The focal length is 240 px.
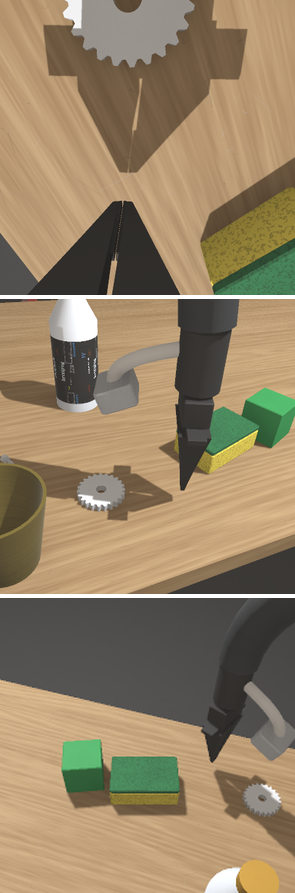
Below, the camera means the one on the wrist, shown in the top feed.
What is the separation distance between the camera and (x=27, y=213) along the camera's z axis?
0.481 ft

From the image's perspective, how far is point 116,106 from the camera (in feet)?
0.404

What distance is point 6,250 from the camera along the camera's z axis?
0.939 meters

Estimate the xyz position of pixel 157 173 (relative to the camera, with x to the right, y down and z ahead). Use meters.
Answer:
(0.005, 0.014, 0.137)

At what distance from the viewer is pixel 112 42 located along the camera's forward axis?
0.105m

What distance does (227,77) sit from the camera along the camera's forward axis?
0.118 metres

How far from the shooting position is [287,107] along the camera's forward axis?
124 millimetres

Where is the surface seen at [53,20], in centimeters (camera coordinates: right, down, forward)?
(-4.3, -5.7, 10.9)

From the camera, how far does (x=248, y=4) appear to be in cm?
10.7

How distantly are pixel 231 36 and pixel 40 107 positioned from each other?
9.8 centimetres

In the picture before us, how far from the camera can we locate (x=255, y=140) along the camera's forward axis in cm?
13.0

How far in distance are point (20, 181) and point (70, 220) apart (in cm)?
3.7

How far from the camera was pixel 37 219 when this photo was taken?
14.8 centimetres

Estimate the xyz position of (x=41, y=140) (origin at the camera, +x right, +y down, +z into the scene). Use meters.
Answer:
(-0.057, -0.004, 0.130)

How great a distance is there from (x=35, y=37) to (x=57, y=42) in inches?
0.40
